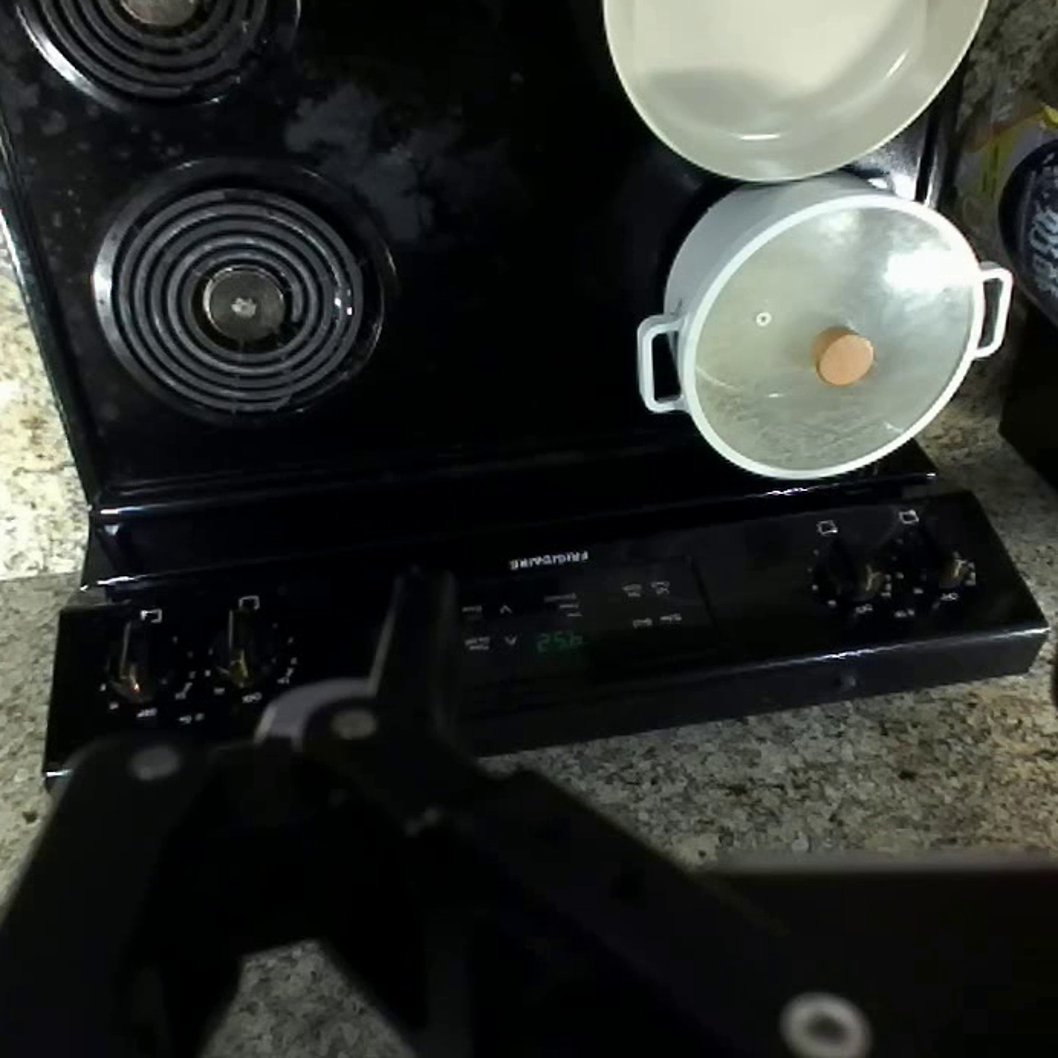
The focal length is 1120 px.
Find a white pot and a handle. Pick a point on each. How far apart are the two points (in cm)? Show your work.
White pot: at (815, 257), depth ~ 84.2 cm
Handle: at (999, 275), depth ~ 88.0 cm
Gap across the image ~ 15.3 cm
Depth gap = 88.0 - 84.2 = 3.8 cm
Straight-line distance = sqrt(gap across the image**2 + depth gap**2) = sqrt(15.3**2 + 3.8**2) = 15.8 cm
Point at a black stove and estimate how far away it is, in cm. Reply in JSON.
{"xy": [346, 199], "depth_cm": 83.0}
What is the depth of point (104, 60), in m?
0.75
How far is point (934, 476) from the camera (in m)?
1.03
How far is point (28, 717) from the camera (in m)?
0.89
